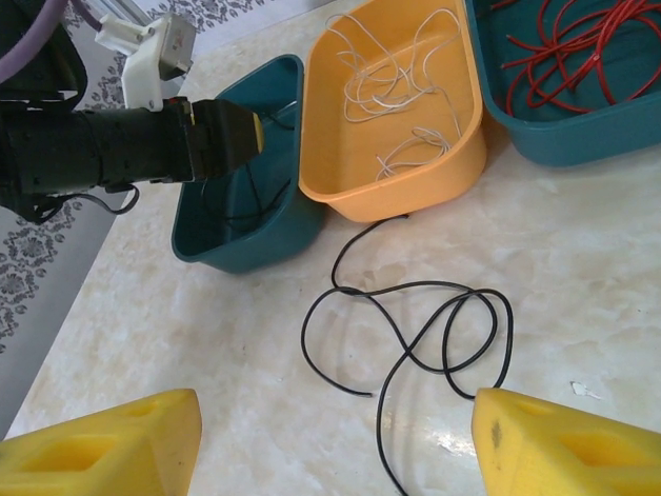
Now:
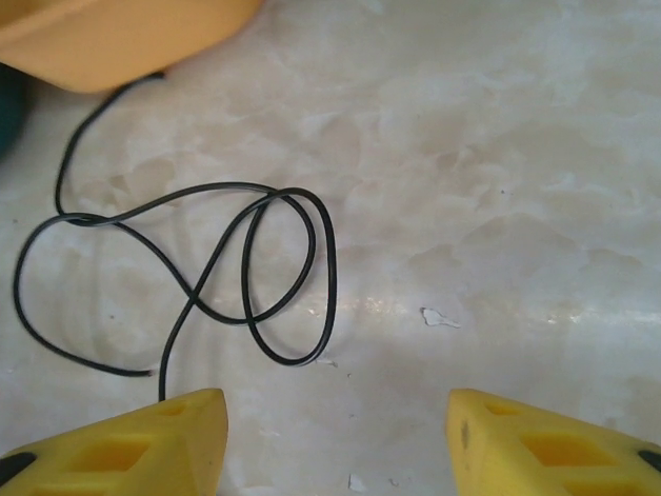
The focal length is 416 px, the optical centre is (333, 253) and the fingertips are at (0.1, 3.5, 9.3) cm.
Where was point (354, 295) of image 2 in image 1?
[521, 366]
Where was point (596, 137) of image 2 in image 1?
out of view
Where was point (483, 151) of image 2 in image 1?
[625, 282]
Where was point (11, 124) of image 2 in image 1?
[310, 235]
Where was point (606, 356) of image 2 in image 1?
out of view
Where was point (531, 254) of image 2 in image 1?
out of view
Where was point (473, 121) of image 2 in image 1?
[618, 262]
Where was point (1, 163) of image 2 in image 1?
[299, 256]
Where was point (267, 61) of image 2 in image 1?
[475, 214]
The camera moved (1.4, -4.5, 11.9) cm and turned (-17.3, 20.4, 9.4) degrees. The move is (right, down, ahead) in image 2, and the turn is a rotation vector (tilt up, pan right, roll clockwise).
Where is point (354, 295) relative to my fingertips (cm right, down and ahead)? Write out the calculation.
Same point in image 1: (521, 366)
Lens distortion: small
Corrected for the turn = (521, 366) rotated by (17.3, -20.4, -9.4) degrees = (363, 216)
Shift in y = 216 - 295 = -79 px
Pixels from centre = 216 - 253 = -37 px
Depth = (focal length · move down - pixels from centre · move ahead) / shift = (416 · (-4.5) - (-37) · 11.9) / (-79) = (-1872 - (-440.3)) / (-79) = -1431.7 / (-79) = 18.1 cm
Right of the camera = (x - centre x) · depth / focal length = (354 - 333) · 18.1 / 416 = 0.9 cm
Down from the camera = (y - centre y) · depth / focal length = (295 - 253) · 18.1 / 416 = 1.8 cm
From the fingertips = (right, down, depth) - fingertips = (0.9, 1.8, 18.1) - (0.1, 3.5, 9.3) = (0.8, -1.7, 8.8) cm
Between the fingers? no
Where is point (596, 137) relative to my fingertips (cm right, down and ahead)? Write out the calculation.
Same point in image 1: out of view, so can't triangulate
Estimated depth ≈ 16.4 cm
Right of the camera = (x - centre x) · depth / focal length = (596 - 333) · 16.4 / 416 = 10.4 cm
Down from the camera = (y - centre y) · depth / focal length = (137 - 253) · 16.4 / 416 = -4.6 cm
From the fingertips = (right, down, depth) - fingertips = (10.4, -4.6, 16.4) - (0.1, 3.5, 9.3) = (10.3, -8.1, 7.1) cm
Between the fingers? no
